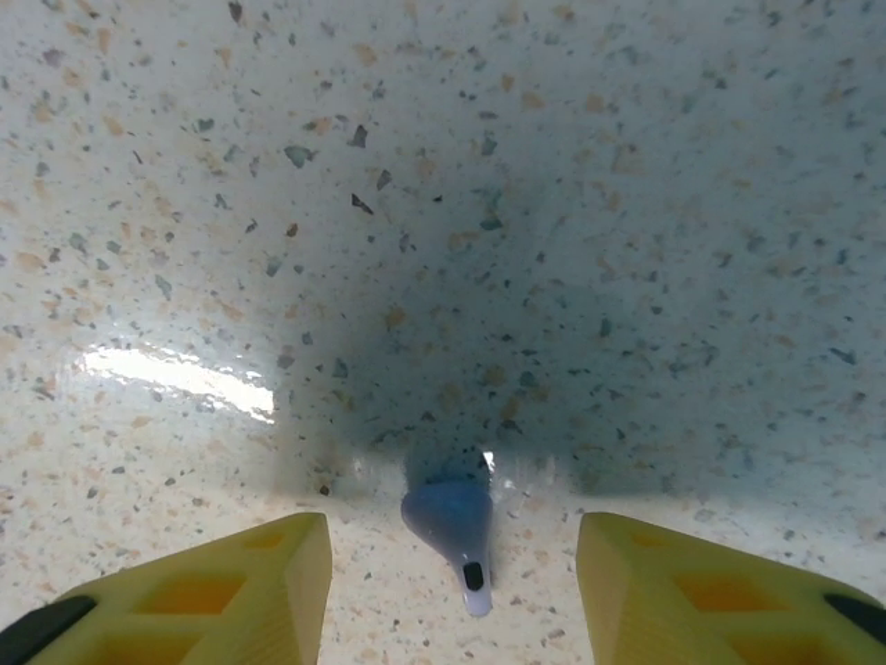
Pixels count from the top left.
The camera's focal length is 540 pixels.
**Question:** For alignment with the purple earbud located at column 449, row 520, how should the TCP move across and up or down in its own frame in millimeters?
**Answer:** 1 millimetre to the left and 3 millimetres up, then it's aligned.

